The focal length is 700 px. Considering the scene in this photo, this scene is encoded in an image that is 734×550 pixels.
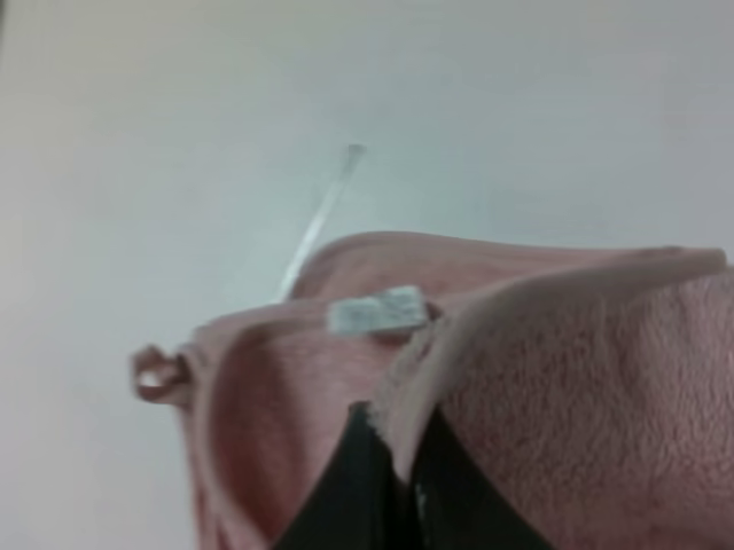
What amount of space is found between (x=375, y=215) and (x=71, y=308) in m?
0.161

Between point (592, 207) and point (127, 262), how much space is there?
0.678 ft

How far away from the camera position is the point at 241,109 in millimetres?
304

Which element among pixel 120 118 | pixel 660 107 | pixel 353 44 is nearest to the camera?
pixel 660 107

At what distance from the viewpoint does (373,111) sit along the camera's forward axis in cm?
28.0

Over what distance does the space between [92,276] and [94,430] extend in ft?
0.234

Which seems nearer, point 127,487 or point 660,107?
point 660,107

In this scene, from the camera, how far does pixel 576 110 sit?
255 millimetres

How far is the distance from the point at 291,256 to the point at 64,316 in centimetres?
12.6

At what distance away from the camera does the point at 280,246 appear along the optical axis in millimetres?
292

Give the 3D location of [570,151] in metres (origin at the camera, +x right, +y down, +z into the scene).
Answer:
(0.073, -0.045, 0.257)

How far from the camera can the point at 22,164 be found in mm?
357

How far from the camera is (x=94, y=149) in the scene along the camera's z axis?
33.9cm

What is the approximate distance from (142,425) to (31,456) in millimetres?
65

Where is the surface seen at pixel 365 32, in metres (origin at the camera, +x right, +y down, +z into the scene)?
(-0.002, -0.099, 0.285)

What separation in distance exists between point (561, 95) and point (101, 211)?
0.215 meters

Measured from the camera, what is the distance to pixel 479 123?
266 millimetres

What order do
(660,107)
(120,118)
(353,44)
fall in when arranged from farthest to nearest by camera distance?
1. (120,118)
2. (353,44)
3. (660,107)

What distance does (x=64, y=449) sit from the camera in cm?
32.6

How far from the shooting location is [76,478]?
1.055 feet

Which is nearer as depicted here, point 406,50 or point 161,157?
point 406,50

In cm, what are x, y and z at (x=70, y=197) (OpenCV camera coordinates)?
(-14.6, -3.8, 34.3)

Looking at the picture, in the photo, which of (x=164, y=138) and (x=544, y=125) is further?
(x=164, y=138)
